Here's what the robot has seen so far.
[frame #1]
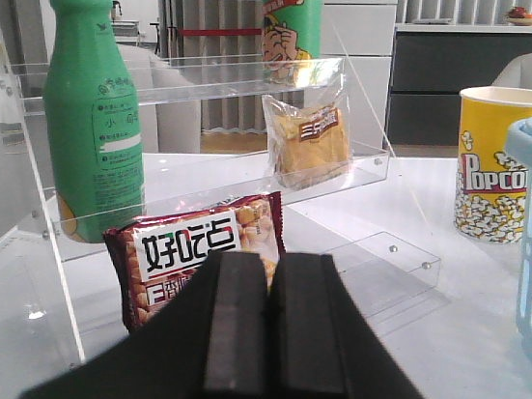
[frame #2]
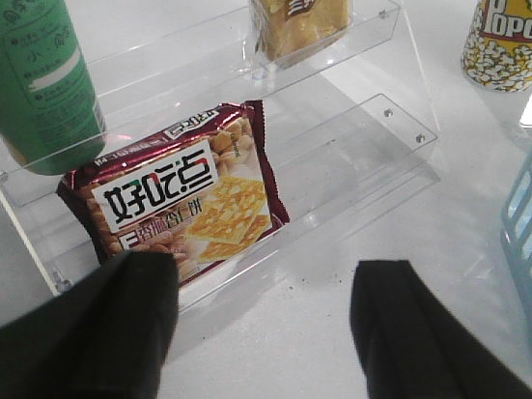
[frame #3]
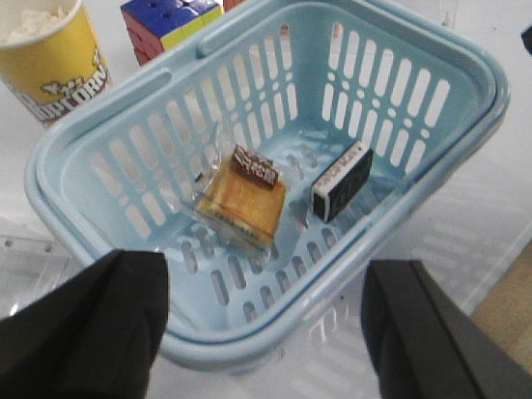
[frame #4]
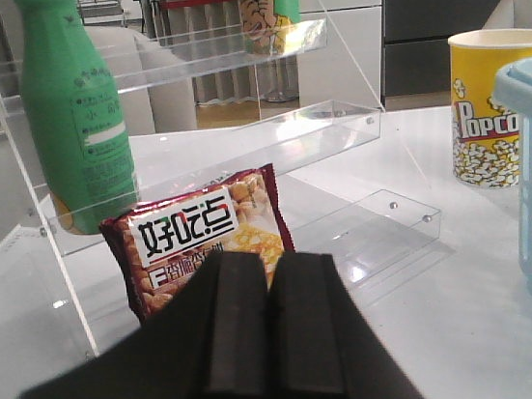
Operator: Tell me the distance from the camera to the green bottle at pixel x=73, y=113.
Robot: The depth of the green bottle at pixel x=73, y=113 is 13.0 in.
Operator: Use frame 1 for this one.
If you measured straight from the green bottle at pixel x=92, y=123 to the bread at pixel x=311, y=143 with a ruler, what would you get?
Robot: The distance separating the green bottle at pixel x=92, y=123 and the bread at pixel x=311, y=143 is roughly 8.0 in.
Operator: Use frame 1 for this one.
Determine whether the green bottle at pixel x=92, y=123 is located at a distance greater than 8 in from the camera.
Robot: Yep.
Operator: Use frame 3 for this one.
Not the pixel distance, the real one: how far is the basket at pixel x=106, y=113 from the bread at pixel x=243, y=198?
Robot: The direct distance between the basket at pixel x=106, y=113 and the bread at pixel x=243, y=198 works out to 5.7 in.
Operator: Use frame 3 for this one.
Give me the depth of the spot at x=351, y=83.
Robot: The spot at x=351, y=83 lies at roughly 18.3 in from the camera.
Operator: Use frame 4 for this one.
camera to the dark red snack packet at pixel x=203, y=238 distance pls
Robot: The z-distance from the camera to the dark red snack packet at pixel x=203, y=238 is 14.0 in.
